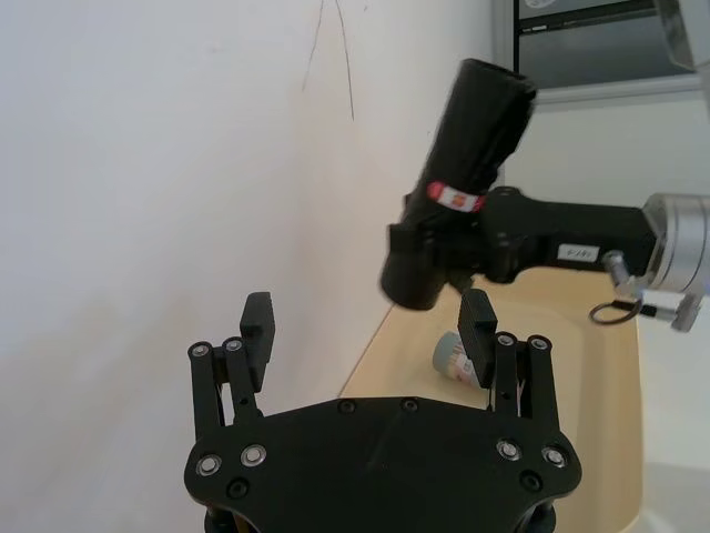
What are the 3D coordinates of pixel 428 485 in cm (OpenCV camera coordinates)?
(1.9, 5.5, 11.0)

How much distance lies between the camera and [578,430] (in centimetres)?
41.9

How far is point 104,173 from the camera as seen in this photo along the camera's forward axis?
0.207 m

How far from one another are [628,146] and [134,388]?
3.066ft

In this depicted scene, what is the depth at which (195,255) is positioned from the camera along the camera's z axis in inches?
10.61

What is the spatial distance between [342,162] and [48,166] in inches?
11.33

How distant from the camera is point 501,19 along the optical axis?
1.157 m

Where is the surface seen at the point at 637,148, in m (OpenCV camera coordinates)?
(0.544, -0.230, 0.830)

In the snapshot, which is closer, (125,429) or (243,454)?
(243,454)

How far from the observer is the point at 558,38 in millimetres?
1168

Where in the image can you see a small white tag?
[580,254]

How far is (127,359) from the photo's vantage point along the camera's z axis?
8.89 inches

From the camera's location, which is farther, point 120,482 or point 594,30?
point 594,30

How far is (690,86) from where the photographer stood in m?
0.758

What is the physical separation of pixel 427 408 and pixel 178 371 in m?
0.182

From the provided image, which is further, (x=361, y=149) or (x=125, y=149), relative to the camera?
(x=361, y=149)

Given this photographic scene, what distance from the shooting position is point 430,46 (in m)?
0.679

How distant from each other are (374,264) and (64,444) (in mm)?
390
